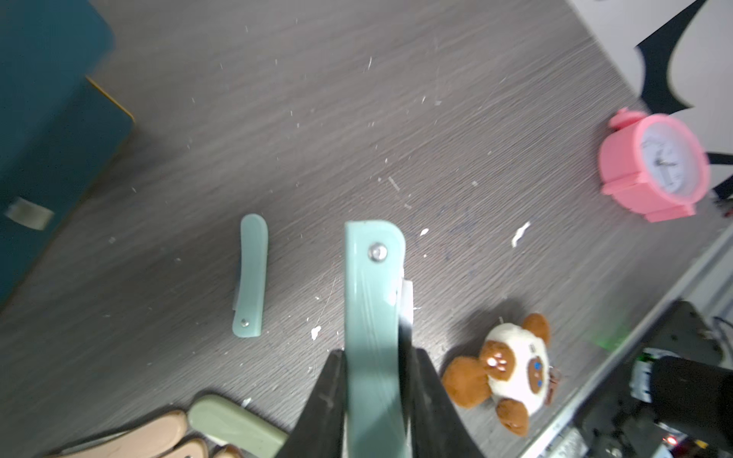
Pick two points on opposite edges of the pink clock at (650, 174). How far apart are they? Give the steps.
Real span ≈ 12.7 cm
Edge pixels: (638, 213), (670, 117)
Span in pixels = √((670 − 638)² + (213 − 117)²) = 101 px
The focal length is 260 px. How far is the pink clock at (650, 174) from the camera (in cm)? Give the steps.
Depth = focal length × real span ÷ span in pixels = 260 × 12.7 ÷ 101 = 32.7 cm
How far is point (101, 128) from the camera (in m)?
0.21
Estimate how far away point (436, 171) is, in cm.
29.2
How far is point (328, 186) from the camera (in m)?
0.26
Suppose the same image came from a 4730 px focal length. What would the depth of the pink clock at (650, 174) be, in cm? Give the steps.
Depth = focal length × real span ÷ span in pixels = 4730 × 12.7 ÷ 101 = 594.8 cm
